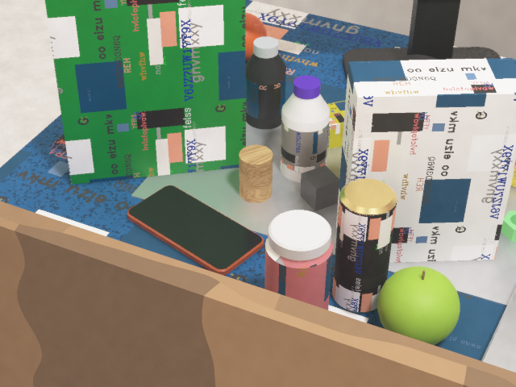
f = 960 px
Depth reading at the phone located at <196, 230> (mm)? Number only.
1036
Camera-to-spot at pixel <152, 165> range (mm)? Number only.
1113
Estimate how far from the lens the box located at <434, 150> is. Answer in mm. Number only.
920
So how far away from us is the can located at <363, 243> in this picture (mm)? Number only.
892
